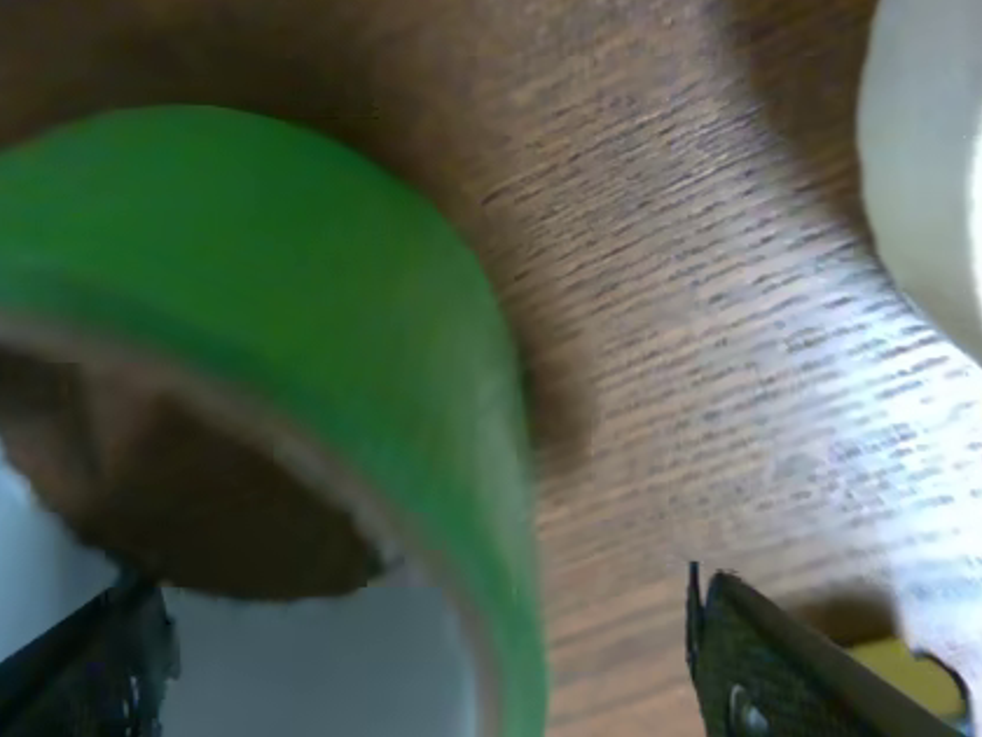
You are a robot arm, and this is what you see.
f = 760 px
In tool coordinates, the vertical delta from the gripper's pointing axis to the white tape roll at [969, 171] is 56 millimeters up.
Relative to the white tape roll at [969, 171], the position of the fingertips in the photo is lower.
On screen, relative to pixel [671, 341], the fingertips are lower.
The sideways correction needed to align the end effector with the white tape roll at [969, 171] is 49 millimeters to the right.
